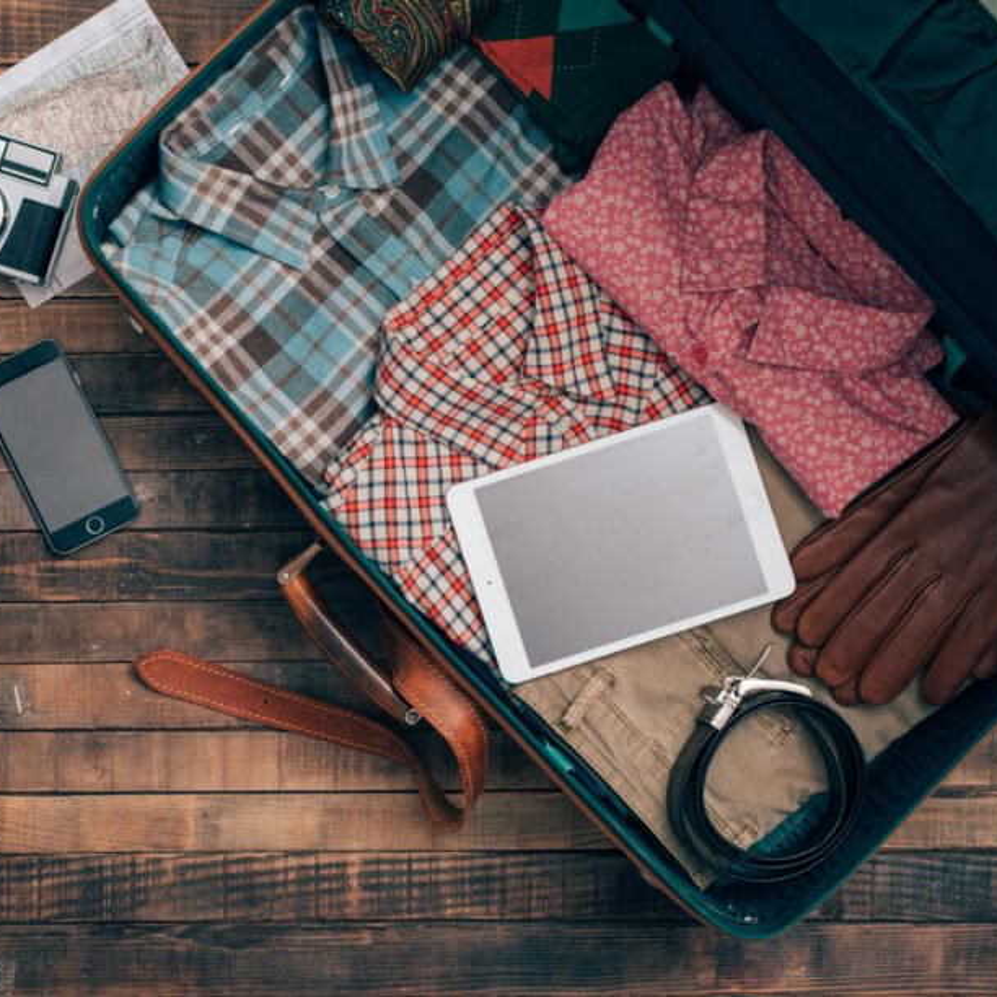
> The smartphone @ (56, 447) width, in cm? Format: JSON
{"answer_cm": 7}
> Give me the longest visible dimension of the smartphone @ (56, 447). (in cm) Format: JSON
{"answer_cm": 14}
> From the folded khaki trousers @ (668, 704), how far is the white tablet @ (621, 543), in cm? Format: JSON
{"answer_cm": 11}
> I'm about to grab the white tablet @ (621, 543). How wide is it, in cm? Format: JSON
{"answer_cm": 13}
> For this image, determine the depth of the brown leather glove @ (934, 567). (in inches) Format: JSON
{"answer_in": 30}
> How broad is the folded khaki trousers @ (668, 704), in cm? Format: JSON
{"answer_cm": 22}
